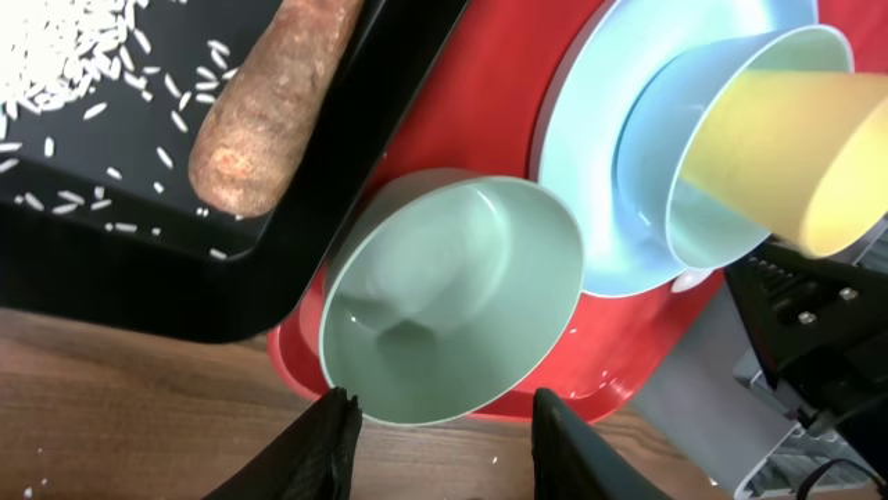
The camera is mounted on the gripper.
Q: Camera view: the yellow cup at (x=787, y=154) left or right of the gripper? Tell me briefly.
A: Confirmed: right.
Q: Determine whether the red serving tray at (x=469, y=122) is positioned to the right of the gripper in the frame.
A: yes
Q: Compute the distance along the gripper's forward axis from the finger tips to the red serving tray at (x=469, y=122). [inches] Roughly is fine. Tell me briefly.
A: About 5 inches.
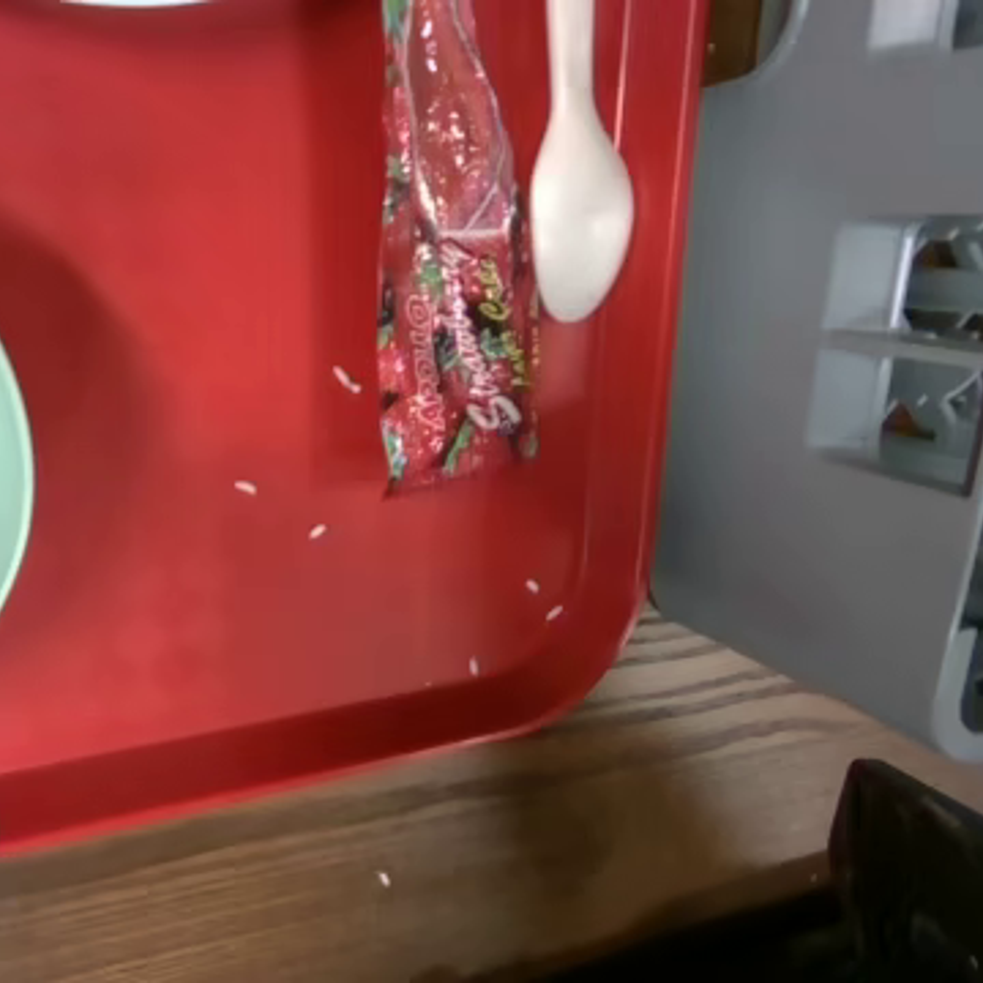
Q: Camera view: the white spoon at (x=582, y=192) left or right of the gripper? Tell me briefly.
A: Confirmed: right.
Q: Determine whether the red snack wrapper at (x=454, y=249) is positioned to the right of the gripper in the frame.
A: yes
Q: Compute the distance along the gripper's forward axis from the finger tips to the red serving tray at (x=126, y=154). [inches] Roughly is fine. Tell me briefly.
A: About 5 inches.
